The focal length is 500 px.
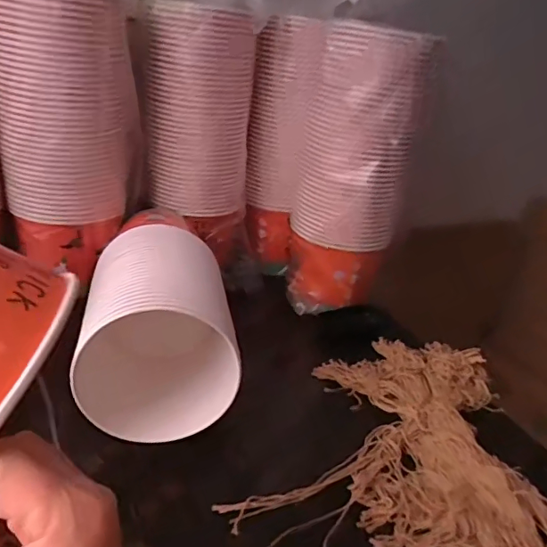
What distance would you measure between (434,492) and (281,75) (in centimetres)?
60.5

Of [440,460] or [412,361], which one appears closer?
[440,460]

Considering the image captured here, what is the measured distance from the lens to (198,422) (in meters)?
0.555

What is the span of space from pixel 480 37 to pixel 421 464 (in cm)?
58.5

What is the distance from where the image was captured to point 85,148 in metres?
0.663

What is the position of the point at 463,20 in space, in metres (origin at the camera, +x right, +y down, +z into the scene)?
(0.281, -0.374, 0.735)

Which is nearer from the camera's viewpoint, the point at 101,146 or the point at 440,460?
the point at 440,460

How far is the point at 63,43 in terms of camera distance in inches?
23.31

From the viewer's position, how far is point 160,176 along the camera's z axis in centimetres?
77.5

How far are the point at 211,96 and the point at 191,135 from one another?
64mm

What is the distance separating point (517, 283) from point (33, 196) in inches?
49.51

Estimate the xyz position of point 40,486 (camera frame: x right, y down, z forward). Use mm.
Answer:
(-93, 86, 200)

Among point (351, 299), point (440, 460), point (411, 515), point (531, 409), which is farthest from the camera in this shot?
point (531, 409)

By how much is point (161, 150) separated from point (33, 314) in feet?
1.853

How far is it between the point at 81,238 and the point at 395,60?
19.60 inches

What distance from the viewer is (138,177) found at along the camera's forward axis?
752 mm

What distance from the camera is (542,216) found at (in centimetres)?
128.6

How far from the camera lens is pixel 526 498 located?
1.648 ft

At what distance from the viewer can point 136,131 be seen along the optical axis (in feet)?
2.342

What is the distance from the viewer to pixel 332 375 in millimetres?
664

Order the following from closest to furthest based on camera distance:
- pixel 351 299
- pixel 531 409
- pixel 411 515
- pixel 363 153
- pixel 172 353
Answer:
pixel 411 515, pixel 172 353, pixel 363 153, pixel 351 299, pixel 531 409

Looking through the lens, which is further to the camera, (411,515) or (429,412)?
(429,412)

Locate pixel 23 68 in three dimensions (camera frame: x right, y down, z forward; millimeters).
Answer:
(-303, -249, 604)
